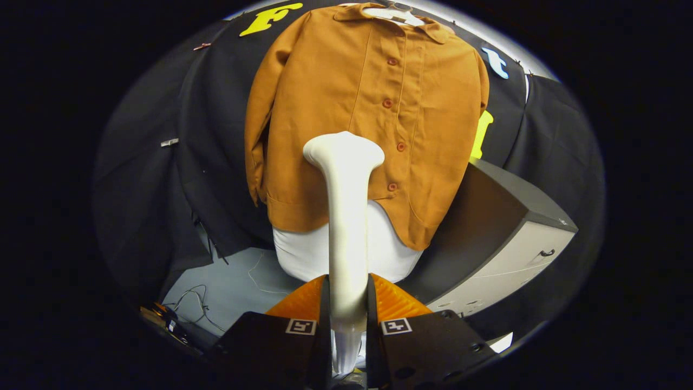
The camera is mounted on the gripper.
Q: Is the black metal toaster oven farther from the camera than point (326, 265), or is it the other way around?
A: I can't spot any black metal toaster oven.
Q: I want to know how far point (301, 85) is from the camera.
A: ~20.6 centimetres.
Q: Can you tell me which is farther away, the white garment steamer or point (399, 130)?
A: Point (399, 130).
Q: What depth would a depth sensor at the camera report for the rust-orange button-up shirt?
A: ~23.4 centimetres.
